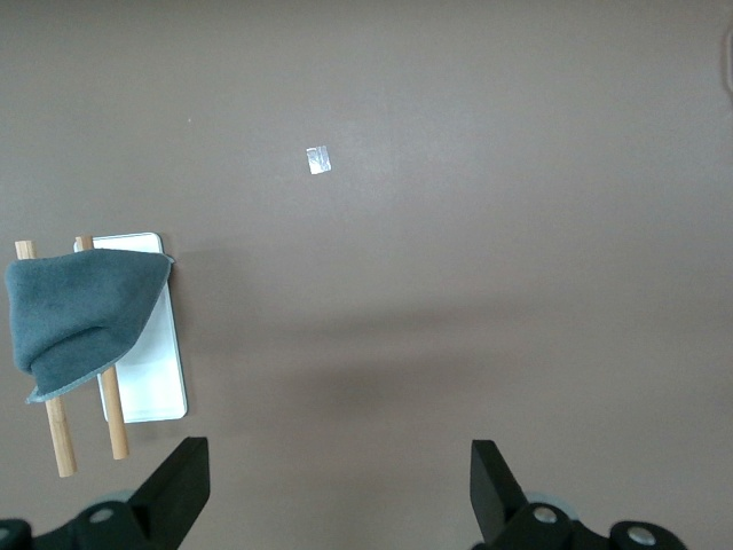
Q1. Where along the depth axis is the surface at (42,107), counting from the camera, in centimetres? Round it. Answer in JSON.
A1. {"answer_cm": 54}

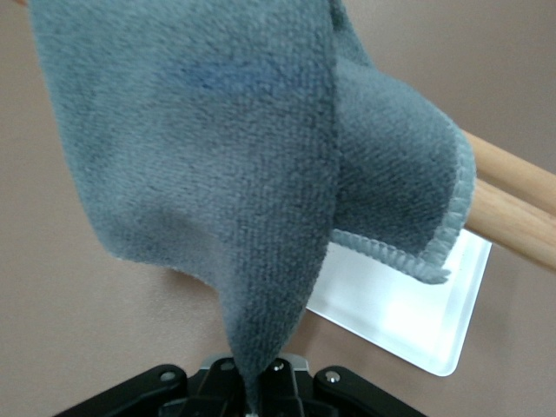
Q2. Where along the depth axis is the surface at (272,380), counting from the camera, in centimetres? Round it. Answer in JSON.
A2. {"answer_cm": 11}

